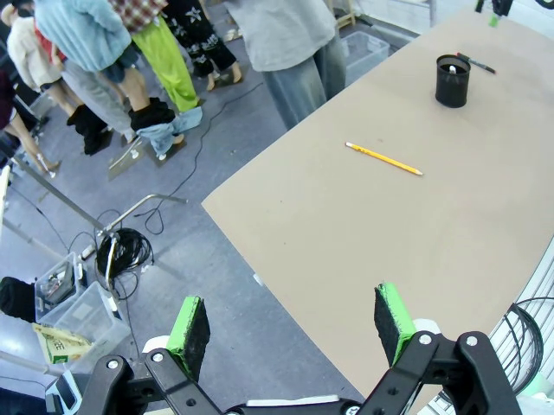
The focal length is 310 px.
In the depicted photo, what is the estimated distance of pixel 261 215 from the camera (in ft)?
2.03

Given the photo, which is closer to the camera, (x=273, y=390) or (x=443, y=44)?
(x=443, y=44)

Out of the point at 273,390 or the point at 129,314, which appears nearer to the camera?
the point at 273,390

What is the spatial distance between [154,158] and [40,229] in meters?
1.54

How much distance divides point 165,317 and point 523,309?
5.286 feet

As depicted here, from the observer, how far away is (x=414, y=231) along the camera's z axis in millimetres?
509

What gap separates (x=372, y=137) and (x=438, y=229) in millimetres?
251

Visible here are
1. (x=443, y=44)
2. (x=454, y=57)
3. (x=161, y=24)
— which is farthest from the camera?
(x=161, y=24)

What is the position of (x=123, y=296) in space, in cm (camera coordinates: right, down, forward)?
(-94.1, 52.7, 173.5)

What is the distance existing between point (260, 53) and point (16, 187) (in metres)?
4.26

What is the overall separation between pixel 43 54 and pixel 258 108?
1.91 meters

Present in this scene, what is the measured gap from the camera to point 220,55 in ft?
7.66

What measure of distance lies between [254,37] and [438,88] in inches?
21.87

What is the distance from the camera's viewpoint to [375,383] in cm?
40.3

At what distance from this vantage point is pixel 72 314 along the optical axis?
1567 mm

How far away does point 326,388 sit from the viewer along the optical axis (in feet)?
3.84

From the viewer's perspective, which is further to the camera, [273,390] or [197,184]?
[197,184]

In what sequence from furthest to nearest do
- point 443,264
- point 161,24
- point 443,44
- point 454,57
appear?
point 161,24 > point 443,44 > point 454,57 > point 443,264

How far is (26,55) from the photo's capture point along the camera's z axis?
68.00 inches

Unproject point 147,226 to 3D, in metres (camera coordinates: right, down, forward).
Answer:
(-0.852, 0.096, 1.968)

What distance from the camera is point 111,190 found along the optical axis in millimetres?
2317

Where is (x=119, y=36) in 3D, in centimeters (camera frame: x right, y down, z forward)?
(-86.8, -97.0, 139.6)

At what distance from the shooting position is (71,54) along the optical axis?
136.1cm
